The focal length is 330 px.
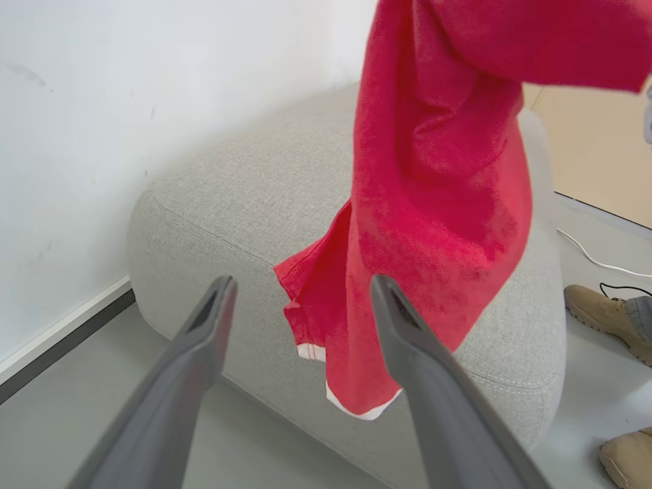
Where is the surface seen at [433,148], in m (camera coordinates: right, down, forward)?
(0.037, -0.033, 0.120)

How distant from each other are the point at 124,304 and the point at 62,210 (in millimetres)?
255

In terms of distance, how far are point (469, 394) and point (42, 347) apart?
64.8 cm

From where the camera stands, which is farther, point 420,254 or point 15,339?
point 15,339

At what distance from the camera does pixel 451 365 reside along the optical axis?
0.245ft

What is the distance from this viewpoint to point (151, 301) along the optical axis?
45.1cm

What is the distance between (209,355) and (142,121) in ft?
1.794

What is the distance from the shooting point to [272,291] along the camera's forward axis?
1.155 feet

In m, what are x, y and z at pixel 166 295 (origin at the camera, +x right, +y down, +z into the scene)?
(-0.213, 0.068, 0.420)

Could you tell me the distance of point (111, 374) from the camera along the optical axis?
0.527 meters

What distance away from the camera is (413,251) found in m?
0.133

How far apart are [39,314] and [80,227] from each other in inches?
5.92

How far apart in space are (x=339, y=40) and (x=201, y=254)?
0.899m

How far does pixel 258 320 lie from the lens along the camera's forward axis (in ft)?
1.184

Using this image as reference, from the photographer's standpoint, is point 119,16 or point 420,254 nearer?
point 420,254

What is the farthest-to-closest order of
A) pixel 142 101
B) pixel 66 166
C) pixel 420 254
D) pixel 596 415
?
pixel 596 415 > pixel 142 101 > pixel 66 166 > pixel 420 254

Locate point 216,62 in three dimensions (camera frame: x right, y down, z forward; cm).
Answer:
(-20.0, -33.3, 59.8)

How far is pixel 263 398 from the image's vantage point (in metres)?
0.441

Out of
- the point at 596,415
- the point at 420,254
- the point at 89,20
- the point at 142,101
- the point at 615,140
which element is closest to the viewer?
the point at 420,254

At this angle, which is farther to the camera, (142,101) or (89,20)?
(142,101)

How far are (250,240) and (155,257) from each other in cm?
13.6

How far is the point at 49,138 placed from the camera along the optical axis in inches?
15.14

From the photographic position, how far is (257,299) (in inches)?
14.05
